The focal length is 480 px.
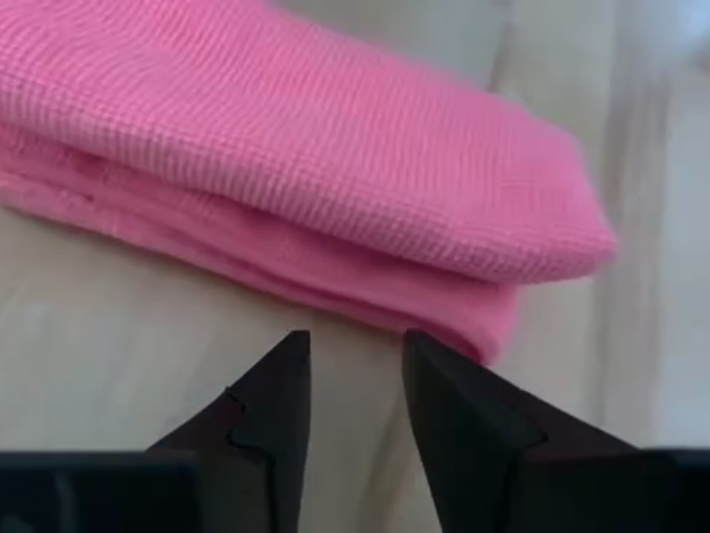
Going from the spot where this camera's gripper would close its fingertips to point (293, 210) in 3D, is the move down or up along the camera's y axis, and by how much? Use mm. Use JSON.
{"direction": "up", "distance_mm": 32}

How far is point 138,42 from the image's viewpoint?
9.9cm

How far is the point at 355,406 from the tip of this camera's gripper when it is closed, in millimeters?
15

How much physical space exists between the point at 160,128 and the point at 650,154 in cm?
18.1

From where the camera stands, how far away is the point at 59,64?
0.09 m

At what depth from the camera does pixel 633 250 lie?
0.540 feet

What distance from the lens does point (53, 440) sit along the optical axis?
96 millimetres

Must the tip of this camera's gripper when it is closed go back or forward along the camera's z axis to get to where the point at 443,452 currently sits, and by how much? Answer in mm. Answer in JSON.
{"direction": "back", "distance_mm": 27}

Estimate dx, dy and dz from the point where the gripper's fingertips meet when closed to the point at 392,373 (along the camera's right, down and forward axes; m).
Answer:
(0.008, 0.007, 0.013)

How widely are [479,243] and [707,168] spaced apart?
0.488 ft

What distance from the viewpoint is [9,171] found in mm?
104

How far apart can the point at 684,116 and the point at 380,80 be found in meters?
0.16

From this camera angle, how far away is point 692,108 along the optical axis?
0.21m

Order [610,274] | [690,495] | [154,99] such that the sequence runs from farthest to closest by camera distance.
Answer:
[610,274], [154,99], [690,495]

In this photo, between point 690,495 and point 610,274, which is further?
point 610,274

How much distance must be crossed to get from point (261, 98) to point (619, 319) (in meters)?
0.12

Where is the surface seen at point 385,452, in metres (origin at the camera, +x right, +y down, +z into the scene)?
(0.007, 0.044, 0.113)

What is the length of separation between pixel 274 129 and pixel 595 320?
0.360 feet

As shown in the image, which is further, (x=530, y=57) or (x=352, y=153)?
(x=530, y=57)

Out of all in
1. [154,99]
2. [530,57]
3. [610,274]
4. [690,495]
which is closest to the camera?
[690,495]

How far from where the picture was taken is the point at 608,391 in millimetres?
136

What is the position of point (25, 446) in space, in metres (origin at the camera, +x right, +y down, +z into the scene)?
(-0.069, 0.038, 0.094)

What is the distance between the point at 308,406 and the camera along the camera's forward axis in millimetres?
90

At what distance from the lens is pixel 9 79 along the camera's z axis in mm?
86

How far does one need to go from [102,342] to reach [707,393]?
16.6 cm

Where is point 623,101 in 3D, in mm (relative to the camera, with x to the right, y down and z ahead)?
(109, -67, 204)
